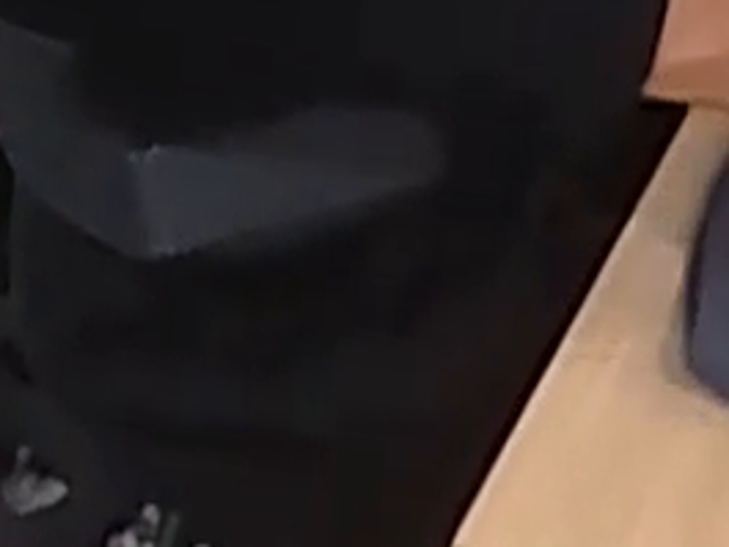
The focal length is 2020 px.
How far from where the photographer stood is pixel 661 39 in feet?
2.35

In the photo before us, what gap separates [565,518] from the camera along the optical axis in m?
0.71

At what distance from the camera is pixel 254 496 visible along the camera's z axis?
3.111ft

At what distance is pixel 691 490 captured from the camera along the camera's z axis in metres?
0.73

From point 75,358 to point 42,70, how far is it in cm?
20.6

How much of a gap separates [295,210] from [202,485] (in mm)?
187

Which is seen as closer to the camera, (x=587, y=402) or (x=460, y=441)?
(x=587, y=402)

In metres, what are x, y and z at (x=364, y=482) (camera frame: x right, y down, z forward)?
(0.000, 0.094, 0.913)

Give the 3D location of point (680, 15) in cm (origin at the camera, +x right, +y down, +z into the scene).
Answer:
(11.0, -9.0, 71.8)

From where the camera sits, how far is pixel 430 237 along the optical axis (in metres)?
0.82

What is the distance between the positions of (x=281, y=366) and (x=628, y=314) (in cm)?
17.0

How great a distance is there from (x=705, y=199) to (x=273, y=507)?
28.2 centimetres

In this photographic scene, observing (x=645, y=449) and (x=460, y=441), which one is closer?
(x=645, y=449)

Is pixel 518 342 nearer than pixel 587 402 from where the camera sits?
No

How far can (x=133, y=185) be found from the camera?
0.80 meters

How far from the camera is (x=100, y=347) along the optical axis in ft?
3.05

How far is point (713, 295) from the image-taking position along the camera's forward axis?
2.540 feet

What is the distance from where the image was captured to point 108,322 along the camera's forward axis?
0.93 m

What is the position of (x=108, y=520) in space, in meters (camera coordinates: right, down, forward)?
(-0.211, 0.205, 1.663)

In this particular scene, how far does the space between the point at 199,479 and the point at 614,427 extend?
26.7 centimetres

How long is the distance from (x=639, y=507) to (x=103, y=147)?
24.3 centimetres
